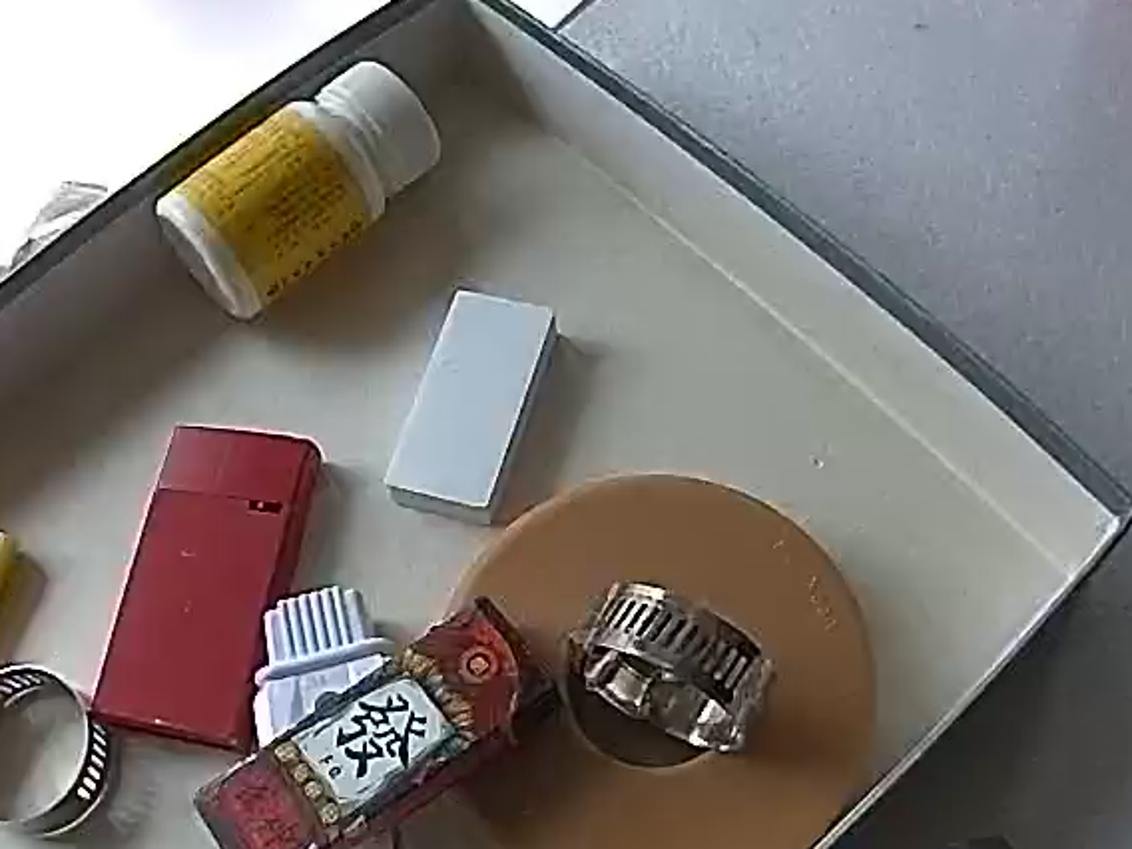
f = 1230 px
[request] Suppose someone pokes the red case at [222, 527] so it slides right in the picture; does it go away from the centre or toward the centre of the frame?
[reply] toward the centre
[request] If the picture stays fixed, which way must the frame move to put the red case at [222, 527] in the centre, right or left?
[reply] left
